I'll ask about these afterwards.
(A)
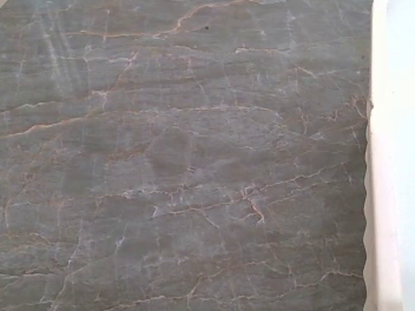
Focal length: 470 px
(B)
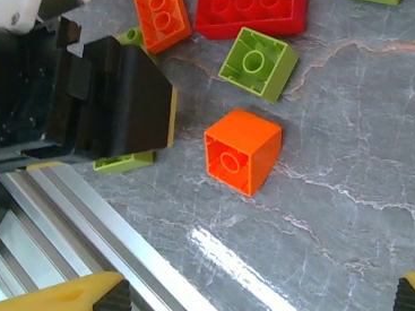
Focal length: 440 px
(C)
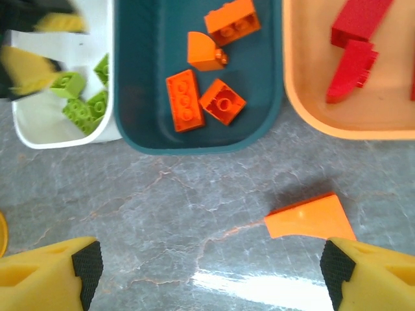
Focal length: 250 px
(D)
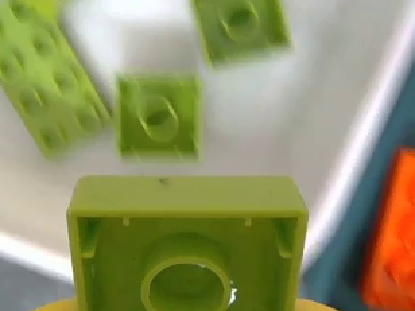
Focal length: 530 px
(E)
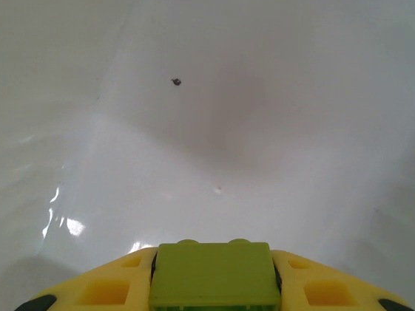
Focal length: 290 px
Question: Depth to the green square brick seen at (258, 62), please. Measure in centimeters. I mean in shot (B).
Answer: 24.8cm

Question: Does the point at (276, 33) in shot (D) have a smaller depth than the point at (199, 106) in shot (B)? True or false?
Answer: True

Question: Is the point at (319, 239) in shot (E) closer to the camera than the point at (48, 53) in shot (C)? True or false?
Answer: True

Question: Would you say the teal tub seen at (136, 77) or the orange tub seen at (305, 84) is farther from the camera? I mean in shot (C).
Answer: The teal tub

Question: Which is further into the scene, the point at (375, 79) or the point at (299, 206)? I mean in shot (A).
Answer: The point at (299, 206)

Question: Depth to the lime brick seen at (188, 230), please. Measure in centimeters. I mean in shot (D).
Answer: 8.1cm

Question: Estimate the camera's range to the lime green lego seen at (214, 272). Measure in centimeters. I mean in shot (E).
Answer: 6.8cm

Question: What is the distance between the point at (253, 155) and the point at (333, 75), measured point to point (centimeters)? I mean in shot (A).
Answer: 8.0cm

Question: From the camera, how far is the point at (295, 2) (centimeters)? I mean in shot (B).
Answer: 23.2cm

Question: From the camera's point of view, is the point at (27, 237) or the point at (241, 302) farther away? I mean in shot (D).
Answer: The point at (27, 237)

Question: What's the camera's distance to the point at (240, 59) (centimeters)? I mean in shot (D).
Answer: 19.2cm

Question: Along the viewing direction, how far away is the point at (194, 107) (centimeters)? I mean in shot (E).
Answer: 12.1cm

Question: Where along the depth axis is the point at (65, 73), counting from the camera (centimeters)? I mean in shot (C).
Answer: 34.4cm

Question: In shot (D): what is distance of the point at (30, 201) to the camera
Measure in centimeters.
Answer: 19.0cm

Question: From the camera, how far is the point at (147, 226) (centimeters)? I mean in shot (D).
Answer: 8.0cm

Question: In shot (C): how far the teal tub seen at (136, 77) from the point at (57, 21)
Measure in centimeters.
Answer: 8.5cm

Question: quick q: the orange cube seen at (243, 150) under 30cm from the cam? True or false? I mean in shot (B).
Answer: True

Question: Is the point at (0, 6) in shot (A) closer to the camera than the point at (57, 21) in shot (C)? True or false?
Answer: False

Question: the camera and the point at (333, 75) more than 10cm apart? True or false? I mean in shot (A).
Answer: True

